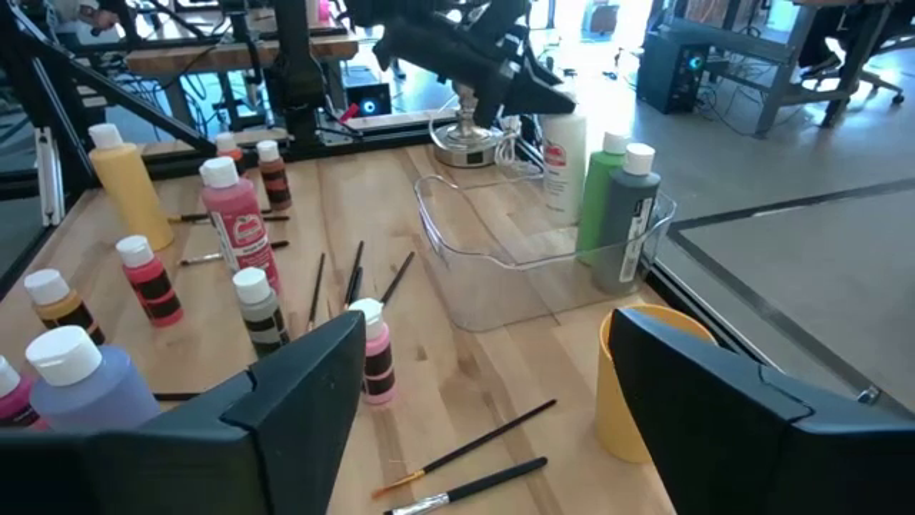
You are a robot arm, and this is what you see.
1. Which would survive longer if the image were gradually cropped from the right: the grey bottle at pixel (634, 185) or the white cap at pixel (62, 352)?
the white cap
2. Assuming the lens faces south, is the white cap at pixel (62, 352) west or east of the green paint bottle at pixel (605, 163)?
east
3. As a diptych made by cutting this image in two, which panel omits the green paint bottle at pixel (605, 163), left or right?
left
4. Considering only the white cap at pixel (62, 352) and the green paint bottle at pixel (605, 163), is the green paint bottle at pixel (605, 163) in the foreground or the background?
the background
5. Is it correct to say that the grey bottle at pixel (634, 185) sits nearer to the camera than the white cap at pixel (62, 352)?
no
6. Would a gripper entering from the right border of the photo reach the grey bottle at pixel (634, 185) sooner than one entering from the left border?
yes
